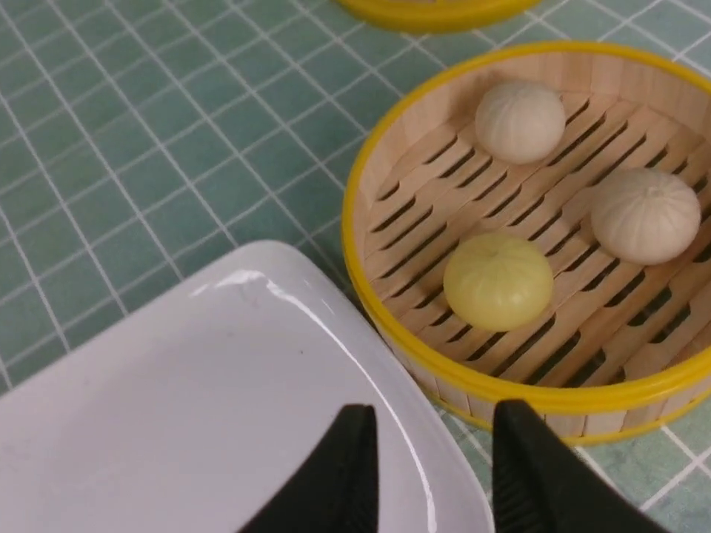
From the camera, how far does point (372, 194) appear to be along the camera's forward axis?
1.290ft

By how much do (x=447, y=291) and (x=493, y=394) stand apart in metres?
0.064

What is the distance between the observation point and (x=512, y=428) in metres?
0.100

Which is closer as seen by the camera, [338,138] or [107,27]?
[338,138]

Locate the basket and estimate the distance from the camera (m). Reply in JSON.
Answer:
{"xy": [563, 396], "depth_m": 0.281}

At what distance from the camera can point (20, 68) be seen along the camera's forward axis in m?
0.599

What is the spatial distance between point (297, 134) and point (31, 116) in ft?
0.746

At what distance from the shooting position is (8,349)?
44.1 cm

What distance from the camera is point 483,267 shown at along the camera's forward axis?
0.325m

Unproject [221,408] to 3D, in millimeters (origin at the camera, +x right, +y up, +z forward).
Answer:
(-75, -79, 382)

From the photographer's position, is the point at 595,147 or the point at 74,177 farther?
the point at 74,177

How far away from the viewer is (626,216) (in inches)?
12.74

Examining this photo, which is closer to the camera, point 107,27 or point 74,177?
point 74,177

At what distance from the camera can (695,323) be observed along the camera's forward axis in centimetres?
31.9

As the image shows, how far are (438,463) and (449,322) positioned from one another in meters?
0.074

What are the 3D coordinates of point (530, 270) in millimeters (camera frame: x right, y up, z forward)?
(85, -2, 322)

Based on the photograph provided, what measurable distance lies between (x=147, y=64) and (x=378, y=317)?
0.358 metres

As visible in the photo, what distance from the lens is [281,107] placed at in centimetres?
50.7
